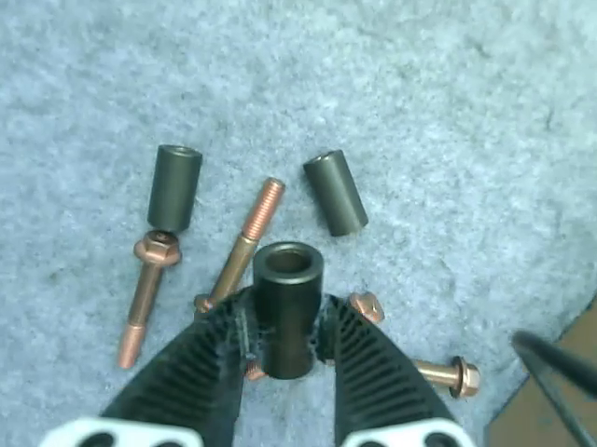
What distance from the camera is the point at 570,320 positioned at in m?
0.202

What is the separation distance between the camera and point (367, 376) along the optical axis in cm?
9.2

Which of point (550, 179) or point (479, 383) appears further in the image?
point (479, 383)

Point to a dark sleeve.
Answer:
(289, 271)

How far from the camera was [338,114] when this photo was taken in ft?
0.582

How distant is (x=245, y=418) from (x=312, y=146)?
0.146 meters

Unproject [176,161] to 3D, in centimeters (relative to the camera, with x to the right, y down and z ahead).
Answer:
(-5.3, -2.5, 17.0)

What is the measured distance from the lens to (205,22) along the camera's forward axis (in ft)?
0.553

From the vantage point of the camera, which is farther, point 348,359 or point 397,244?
point 397,244

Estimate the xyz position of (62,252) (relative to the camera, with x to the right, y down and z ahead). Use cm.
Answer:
(-11.5, 1.3, 19.8)

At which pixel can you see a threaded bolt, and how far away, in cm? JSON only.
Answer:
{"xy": [247, 237], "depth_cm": 18.5}

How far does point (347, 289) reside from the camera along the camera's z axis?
0.657 feet

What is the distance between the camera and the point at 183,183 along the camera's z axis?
17.4 cm

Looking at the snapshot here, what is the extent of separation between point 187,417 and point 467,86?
0.159 metres

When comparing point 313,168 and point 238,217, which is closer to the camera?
point 313,168

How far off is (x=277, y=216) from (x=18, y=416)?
181mm

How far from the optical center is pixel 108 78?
17.6 cm

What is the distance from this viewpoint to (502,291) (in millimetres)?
198

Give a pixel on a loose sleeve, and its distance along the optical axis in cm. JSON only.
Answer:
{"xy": [335, 194], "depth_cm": 17.2}

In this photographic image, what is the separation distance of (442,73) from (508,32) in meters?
0.029
